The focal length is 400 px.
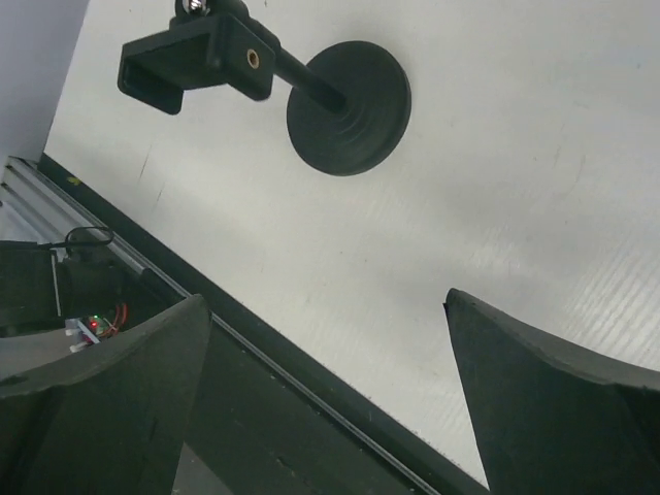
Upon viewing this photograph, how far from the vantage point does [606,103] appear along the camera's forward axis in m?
0.261

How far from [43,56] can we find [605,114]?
69.3cm

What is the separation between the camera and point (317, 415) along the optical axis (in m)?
0.353

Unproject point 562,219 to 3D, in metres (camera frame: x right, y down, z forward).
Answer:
(0.157, -0.023, 0.271)

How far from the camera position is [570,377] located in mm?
72

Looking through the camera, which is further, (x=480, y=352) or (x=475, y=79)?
(x=475, y=79)

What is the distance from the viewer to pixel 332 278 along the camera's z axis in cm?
35.1

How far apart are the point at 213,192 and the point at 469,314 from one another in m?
0.344

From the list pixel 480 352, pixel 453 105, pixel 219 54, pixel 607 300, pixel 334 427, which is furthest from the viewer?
pixel 334 427

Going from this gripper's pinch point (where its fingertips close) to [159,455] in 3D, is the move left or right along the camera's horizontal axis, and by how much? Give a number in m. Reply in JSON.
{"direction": "left", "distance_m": 0.044}

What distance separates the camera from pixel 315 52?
36.2 cm

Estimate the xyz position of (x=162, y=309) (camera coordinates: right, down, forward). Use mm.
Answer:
(-185, 62, 438)

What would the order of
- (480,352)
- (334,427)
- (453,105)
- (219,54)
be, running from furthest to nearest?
(334,427) → (453,105) → (219,54) → (480,352)

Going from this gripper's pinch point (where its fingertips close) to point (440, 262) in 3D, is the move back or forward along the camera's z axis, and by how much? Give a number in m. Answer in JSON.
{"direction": "forward", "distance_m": 0.159}

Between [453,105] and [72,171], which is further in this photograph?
[72,171]

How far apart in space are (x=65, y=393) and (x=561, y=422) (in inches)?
3.54

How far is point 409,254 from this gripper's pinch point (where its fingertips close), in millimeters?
183

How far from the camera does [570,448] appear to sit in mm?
73

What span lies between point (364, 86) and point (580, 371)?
0.296 m

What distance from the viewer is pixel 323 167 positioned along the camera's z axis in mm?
348

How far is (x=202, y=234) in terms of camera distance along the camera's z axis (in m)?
0.421

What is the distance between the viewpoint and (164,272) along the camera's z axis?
449mm

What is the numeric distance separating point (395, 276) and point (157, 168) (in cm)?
30.3

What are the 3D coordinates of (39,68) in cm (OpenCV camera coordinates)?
(-42.0, -26.5, 57.4)

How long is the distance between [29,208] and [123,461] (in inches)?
24.86

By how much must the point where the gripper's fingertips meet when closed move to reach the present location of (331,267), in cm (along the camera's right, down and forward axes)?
(0.1, -0.5, 20.2)

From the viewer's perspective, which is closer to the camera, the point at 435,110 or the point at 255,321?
the point at 435,110
